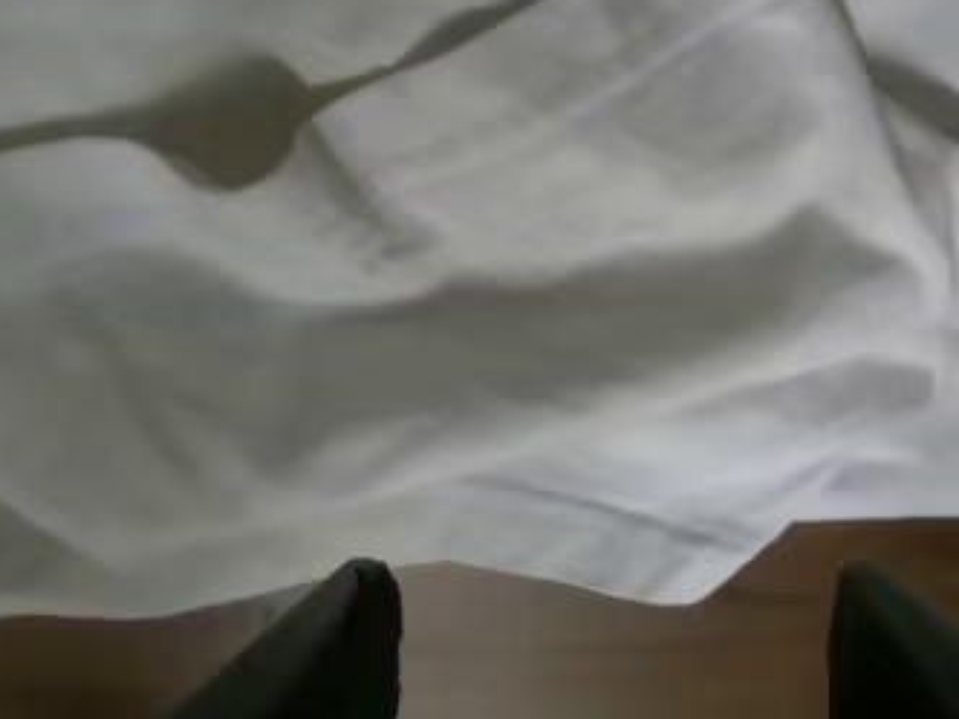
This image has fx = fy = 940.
**how far forward along the gripper's axis is the white fabric at x=642, y=295 relative to the finger tips
In m, please.**
0.11

**What is the lateral distance, with direction, from the gripper tips to the white fabric at x=642, y=295? In m, please.**
0.01 right

